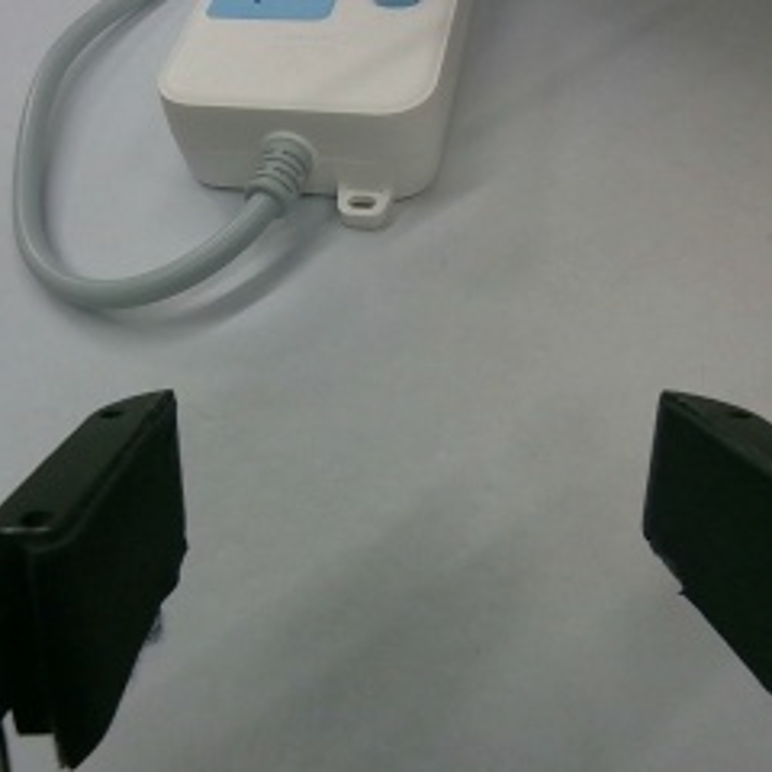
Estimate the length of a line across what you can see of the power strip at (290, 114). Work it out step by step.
True size: about 6.8 cm
Opposite edges: (168, 114), (448, 114)
Apparent size = 448 - 168 = 280 px
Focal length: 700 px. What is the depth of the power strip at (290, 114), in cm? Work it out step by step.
Distance = focal length * true size / apparent size = 700 * 6.8 / 280 = 17.0 cm
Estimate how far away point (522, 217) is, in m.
0.17
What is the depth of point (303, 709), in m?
0.12
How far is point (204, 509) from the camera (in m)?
0.14
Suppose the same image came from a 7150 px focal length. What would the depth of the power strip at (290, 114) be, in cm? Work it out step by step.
Distance = focal length * true size / apparent size = 7150 * 6.8 / 280 = 173.6 cm
